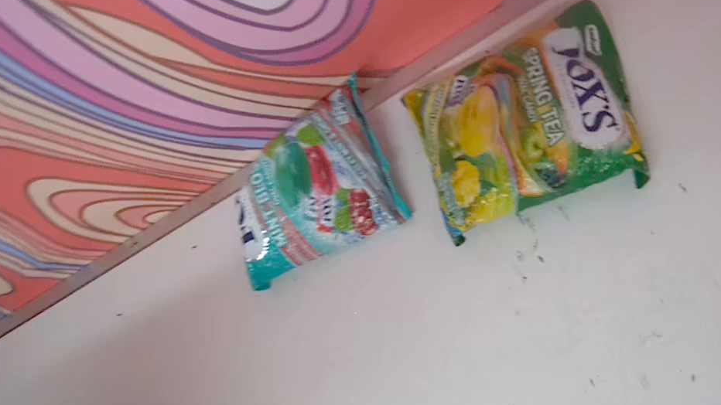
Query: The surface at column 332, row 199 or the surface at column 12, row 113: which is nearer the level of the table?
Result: surface at column 332, row 199
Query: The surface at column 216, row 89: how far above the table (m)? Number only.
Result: 0.068
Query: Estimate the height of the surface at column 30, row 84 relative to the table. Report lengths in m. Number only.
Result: 0.162
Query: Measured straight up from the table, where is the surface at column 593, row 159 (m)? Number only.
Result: 0.032
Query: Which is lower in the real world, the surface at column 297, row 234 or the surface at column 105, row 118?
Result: surface at column 297, row 234
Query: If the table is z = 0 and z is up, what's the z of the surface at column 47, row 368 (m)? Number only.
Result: 0.000
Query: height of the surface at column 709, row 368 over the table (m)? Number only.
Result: 0.000
